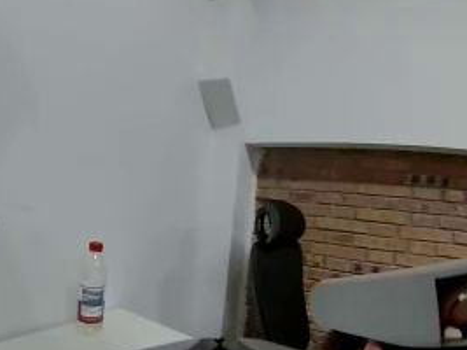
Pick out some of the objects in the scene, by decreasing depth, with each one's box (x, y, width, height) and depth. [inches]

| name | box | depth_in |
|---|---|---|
| black office chair | [250, 200, 60, 150] | 34.2 |
| plastic bottle with red cap | [77, 242, 30, 90] | 23.1 |

